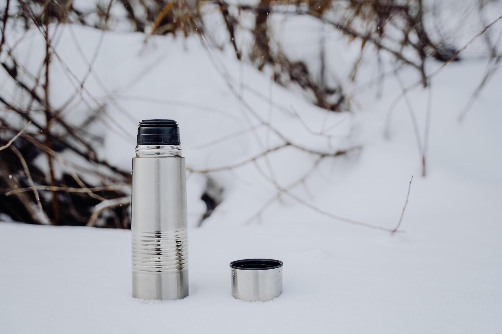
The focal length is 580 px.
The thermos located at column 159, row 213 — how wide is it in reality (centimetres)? Roughly 6 cm.
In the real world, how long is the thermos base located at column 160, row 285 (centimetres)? Roughly 7 cm.
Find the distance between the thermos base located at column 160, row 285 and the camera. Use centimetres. Roughly 71 cm.
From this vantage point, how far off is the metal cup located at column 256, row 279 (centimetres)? Roughly 70 cm.
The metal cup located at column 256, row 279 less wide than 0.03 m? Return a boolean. False
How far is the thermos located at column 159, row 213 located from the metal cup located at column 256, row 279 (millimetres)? Roughly 143 mm.
